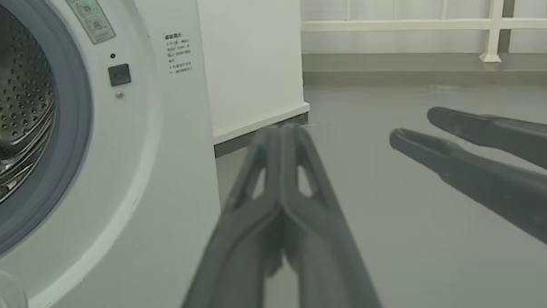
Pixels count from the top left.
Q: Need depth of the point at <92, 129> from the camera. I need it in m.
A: Approximately 0.507 m
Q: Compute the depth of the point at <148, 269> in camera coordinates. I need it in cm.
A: Approximately 59.7 cm
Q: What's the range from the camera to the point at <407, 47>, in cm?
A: Approximately 200.5 cm
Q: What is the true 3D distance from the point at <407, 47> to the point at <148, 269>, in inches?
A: Approximately 68.3 in
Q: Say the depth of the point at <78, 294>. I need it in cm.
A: Approximately 54.6 cm
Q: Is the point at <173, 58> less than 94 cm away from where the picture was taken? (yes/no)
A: Yes
